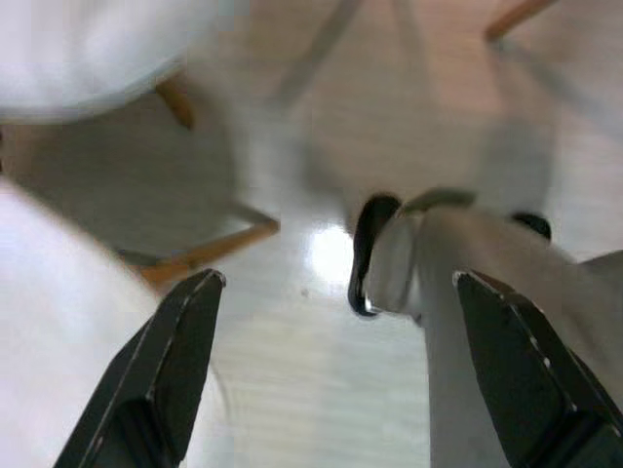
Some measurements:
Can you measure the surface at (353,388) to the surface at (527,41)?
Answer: 60.4 centimeters
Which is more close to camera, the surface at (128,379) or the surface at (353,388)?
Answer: the surface at (128,379)
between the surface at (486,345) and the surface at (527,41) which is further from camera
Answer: the surface at (527,41)
